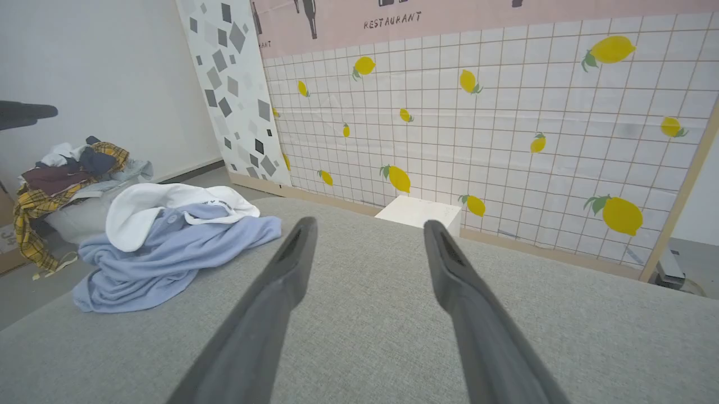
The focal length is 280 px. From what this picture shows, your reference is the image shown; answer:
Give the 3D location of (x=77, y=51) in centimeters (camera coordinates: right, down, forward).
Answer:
(-137.3, -72.5, 125.7)

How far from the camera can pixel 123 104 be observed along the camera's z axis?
4.776ft

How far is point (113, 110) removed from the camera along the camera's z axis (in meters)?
1.430

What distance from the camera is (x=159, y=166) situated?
65.88 inches

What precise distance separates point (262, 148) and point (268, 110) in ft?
0.689

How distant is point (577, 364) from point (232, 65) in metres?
1.398

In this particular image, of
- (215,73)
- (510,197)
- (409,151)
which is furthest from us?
(215,73)

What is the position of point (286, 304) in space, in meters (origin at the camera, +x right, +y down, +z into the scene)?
(-0.022, 0.031, 0.082)

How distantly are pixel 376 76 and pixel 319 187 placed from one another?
1.755 feet

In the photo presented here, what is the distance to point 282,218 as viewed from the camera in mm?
453

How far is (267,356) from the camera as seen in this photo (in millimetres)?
68

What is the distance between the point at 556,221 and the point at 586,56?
0.396 meters

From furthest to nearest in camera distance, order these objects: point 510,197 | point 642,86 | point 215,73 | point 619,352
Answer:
point 215,73 → point 510,197 → point 642,86 → point 619,352

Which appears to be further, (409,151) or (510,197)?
(409,151)

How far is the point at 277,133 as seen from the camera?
3.958 ft

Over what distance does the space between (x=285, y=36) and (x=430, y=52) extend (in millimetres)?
537

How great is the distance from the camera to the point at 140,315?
283 millimetres

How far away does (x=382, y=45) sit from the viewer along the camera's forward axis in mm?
788

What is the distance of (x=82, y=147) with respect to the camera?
3.496 feet

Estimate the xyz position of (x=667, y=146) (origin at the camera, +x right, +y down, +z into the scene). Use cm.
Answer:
(63.0, -11.2, 53.7)

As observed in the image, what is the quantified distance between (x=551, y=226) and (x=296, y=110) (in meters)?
0.941

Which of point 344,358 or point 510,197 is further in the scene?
point 510,197

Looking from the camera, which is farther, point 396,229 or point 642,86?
point 642,86
